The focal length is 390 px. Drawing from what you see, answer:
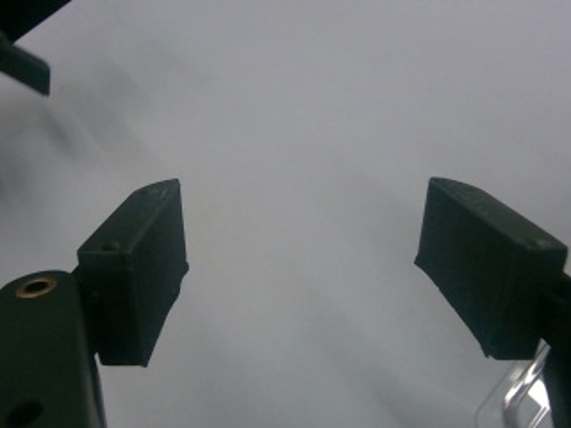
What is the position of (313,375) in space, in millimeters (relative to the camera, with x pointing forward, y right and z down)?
(192, 14, 80)

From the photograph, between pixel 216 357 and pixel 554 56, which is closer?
pixel 216 357

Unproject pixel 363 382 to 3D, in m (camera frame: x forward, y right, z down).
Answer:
(0.185, 0.037, 0.080)

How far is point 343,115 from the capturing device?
10.52 inches

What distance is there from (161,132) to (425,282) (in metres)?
0.226

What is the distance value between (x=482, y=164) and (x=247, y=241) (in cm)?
14.4

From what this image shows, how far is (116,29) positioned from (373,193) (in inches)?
13.48

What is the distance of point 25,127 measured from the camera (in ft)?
1.197

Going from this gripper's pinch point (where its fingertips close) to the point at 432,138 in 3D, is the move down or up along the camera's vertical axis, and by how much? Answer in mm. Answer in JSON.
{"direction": "up", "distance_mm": 53}

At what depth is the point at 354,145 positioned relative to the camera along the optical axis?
0.829 feet

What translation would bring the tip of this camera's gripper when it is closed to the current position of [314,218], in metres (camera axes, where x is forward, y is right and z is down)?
(0.122, 0.012, -0.004)

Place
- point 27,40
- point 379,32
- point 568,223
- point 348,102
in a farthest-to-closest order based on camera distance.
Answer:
point 27,40 > point 379,32 > point 348,102 > point 568,223

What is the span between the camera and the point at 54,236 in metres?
0.286

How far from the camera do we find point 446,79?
0.848 ft

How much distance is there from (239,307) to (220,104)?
0.166 metres

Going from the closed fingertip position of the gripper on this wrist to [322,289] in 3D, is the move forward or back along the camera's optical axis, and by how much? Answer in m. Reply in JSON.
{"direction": "forward", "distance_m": 0.099}

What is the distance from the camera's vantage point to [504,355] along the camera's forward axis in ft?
0.261

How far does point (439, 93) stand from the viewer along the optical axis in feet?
0.833

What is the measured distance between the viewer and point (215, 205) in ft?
0.849

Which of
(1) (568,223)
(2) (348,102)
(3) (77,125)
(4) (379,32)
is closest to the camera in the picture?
(1) (568,223)

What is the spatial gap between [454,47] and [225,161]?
0.582 ft

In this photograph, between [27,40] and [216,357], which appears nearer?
[216,357]

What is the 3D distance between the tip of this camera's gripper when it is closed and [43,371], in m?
0.074

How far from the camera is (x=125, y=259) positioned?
0.225 ft

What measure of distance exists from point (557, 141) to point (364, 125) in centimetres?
10.8

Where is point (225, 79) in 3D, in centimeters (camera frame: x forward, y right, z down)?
(31.8, -4.9, -11.1)

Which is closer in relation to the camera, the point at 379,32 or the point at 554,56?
the point at 554,56
